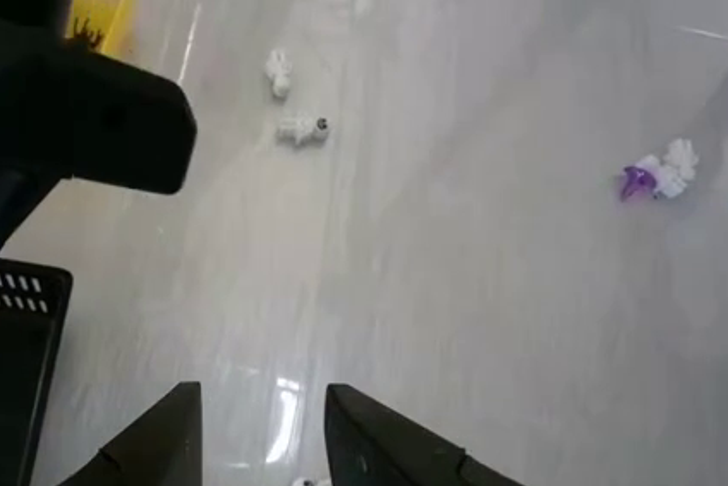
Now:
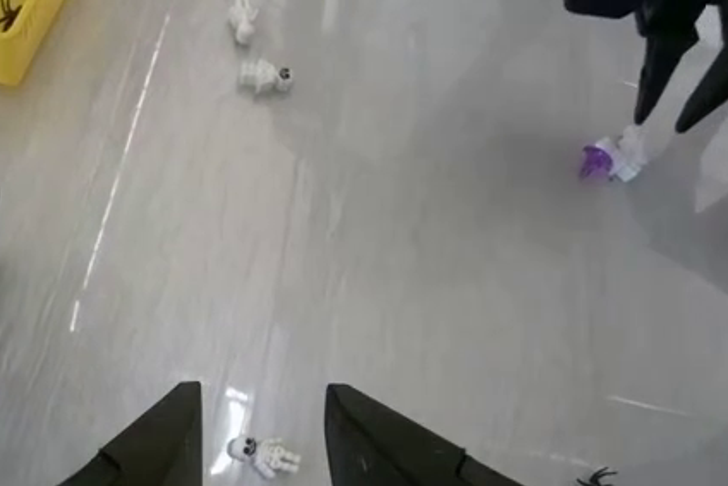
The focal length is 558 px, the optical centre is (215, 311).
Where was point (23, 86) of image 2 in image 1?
hidden
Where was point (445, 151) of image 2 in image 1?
[482, 184]
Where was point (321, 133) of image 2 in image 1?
[360, 177]
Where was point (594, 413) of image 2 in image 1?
[643, 434]
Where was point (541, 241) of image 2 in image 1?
[583, 265]
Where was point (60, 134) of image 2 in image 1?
[118, 203]
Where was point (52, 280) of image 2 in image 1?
[121, 342]
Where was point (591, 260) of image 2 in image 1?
[635, 280]
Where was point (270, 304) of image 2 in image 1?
[320, 350]
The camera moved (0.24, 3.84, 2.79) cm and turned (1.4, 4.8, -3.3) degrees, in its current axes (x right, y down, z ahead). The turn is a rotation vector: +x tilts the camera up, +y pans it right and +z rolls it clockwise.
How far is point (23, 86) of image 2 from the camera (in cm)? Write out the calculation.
Same point in image 1: hidden, so can't triangulate
Estimated depth ≈ 32.9 cm
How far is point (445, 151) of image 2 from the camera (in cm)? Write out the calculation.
Same point in image 1: (482, 184)
Lens distortion: small
Without the rotation = (482, 184) rotated by (-1.4, -4.8, 3.3) degrees = (432, 216)
Disparity in y = 216 - 151 = 65 px
Pixels from centre = 216 - 311 = -95 px
Depth = (focal length × move down - pixels from centre × move ahead) / disparity = (558 × 3.84 - (-95) × 2.79) / 65 = (2142.72 - (-265.05)) / 65 = 2407.77 / 65 = 37.0 cm
